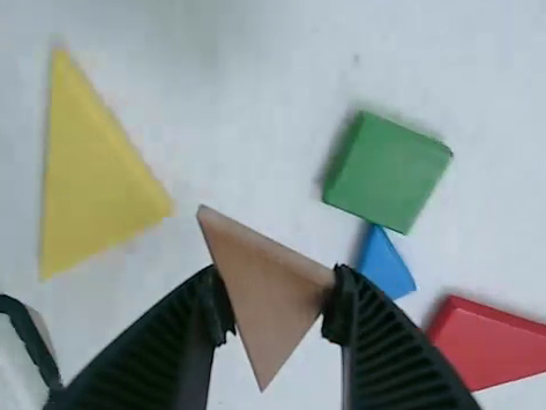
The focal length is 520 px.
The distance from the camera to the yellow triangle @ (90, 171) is nineteen centimetres.
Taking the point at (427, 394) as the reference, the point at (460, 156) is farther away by ten centimetres.
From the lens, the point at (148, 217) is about twenty centimetres away.
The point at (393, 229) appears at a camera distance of nineteen centimetres.
